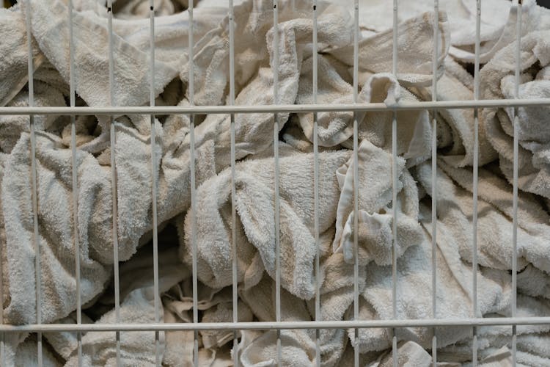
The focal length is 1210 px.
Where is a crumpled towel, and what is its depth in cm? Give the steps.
Location: (264, 221)
Opposite edges: (186, 262), (349, 153)
Size in the image = √((349 − 186)² + (262 − 153)²) = 196 px
Physical size ≈ 24.0 cm
Distance from the camera = focal length × physical size ÷ size in the image = 1210 × 24.0 ÷ 196 = 148.2 cm
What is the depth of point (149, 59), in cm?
149.4
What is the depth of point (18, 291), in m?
1.460
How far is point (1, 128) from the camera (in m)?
1.477
